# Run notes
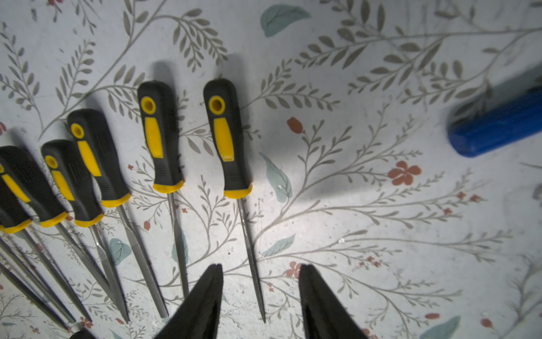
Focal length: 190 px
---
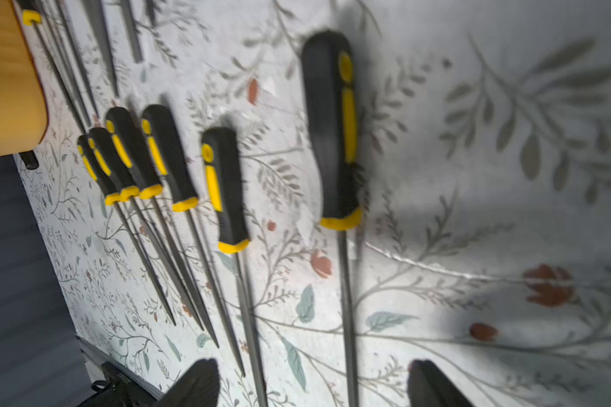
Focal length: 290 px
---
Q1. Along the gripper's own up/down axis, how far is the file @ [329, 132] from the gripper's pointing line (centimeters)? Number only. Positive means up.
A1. 6.6

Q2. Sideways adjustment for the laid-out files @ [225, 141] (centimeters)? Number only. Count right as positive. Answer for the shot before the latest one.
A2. -2.1

